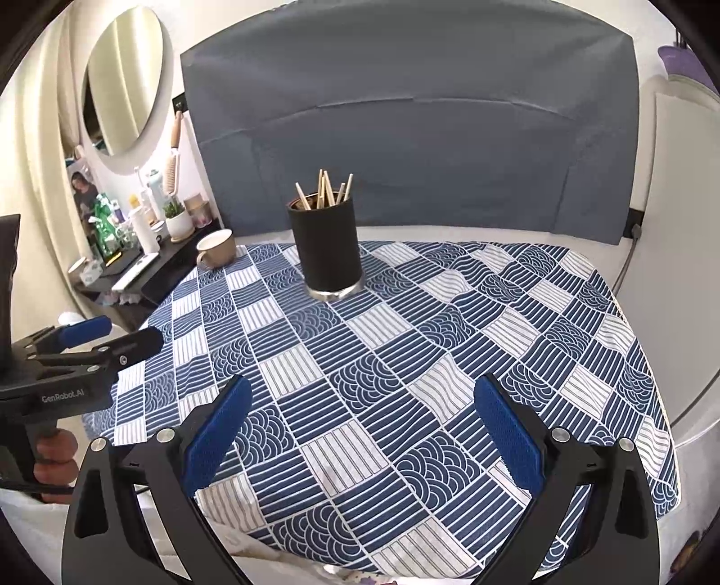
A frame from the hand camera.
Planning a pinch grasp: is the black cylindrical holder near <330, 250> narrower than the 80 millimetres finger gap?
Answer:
no
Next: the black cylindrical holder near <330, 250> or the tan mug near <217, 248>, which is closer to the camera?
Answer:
It looks like the black cylindrical holder is nearer.
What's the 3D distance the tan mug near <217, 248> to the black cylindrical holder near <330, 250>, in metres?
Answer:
I get 0.334 metres.
